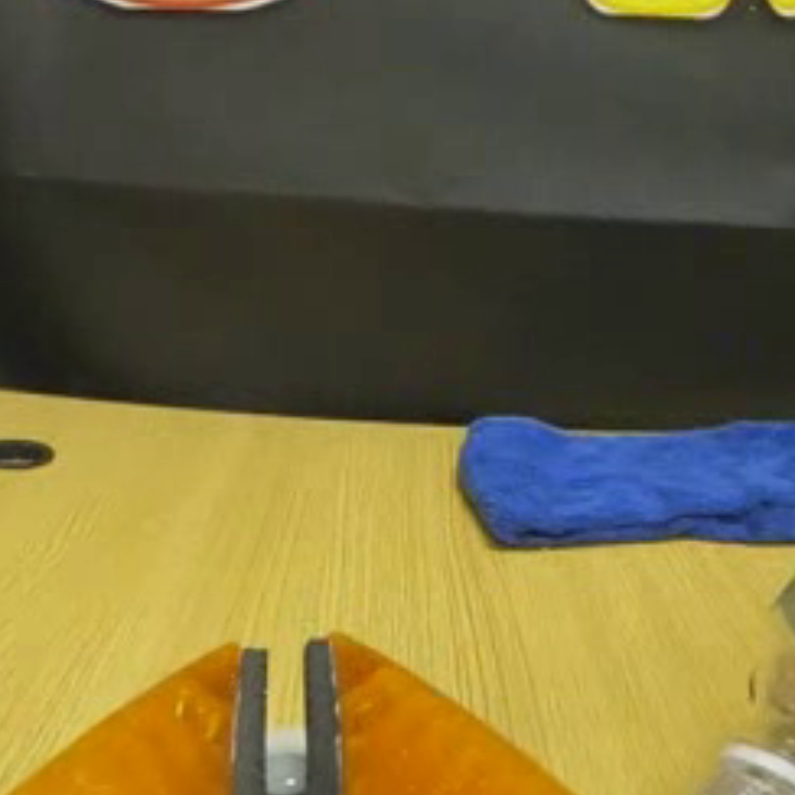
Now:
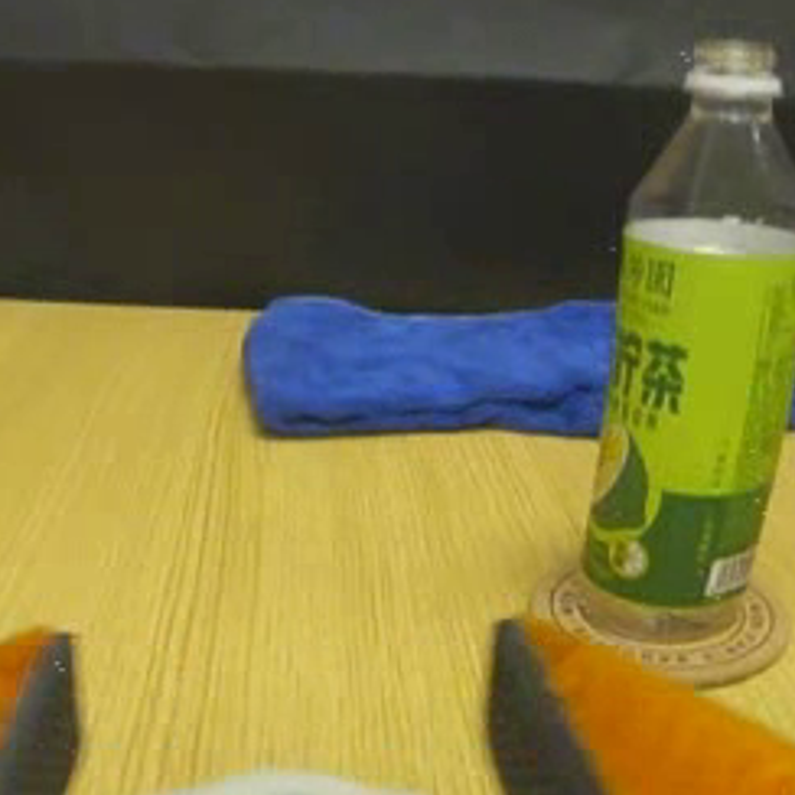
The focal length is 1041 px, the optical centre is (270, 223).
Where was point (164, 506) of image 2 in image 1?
[431, 614]
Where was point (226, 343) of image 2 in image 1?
[439, 458]
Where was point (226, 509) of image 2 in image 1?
[485, 617]
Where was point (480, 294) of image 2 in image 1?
[658, 415]
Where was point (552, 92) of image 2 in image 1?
[729, 235]
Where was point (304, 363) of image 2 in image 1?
[526, 481]
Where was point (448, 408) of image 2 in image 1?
[653, 522]
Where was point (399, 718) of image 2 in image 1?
[668, 789]
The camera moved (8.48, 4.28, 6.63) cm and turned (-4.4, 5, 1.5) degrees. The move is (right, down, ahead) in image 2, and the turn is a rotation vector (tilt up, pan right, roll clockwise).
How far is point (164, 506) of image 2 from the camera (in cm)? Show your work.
Same point in image 1: (431, 614)
Lens distortion: too large to triangulate
Estimated depth ≈ 41.3 cm
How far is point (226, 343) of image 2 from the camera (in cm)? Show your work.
Same point in image 1: (439, 458)
Lens distortion: too large to triangulate
Estimated depth ≈ 65.5 cm
